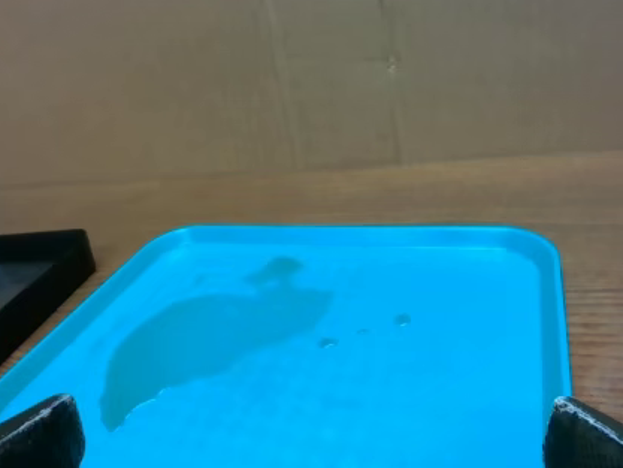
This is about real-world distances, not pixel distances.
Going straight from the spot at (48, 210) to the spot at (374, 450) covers 683 mm.
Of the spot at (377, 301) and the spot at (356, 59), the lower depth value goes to the spot at (377, 301).
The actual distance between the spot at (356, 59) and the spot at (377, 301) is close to 330 mm.
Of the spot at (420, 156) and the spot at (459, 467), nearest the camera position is the spot at (459, 467).
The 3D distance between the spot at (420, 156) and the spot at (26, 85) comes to 647 mm.
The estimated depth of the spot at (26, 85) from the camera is 794 mm.
